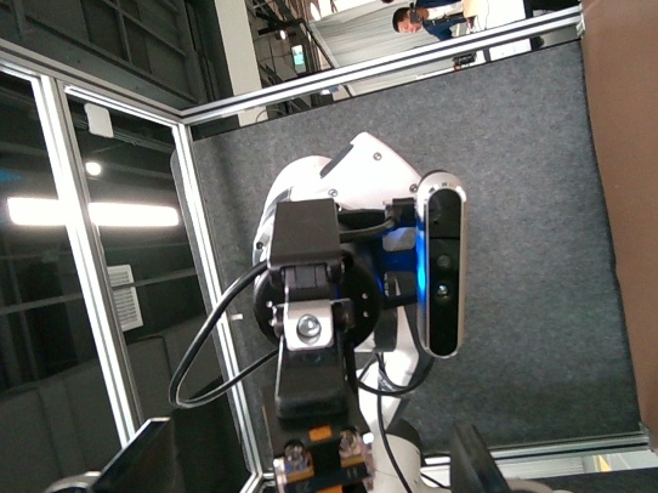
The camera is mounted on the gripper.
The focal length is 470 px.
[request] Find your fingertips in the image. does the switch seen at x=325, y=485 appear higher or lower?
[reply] Lower
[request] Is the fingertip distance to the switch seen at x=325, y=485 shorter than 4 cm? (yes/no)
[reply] Yes
